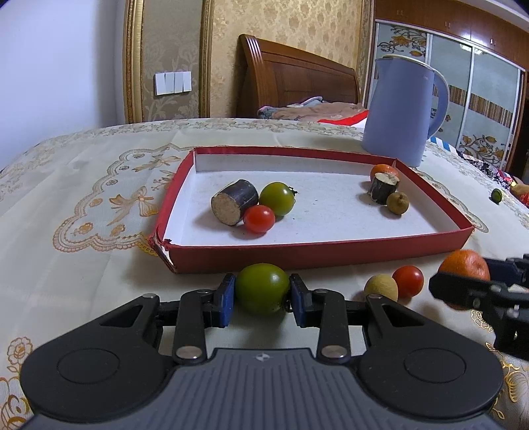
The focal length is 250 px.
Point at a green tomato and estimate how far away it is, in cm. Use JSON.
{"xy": [261, 287], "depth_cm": 13.3}
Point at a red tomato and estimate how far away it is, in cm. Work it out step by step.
Location: (259, 218)
Opposite edges: (243, 219), (275, 219)
Size in the image = 275 − 243 = 32 px
Physical size ≈ 2.8 cm
Distance from the camera = focal length × physical size / size in the image = 250 × 2.8 / 32 = 21.9 cm
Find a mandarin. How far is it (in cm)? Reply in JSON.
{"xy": [385, 170], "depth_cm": 31.0}
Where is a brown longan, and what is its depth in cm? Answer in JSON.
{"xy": [397, 203], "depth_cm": 26.2}
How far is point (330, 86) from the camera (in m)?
1.79
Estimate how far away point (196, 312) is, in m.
0.08
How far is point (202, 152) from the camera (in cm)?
31.1
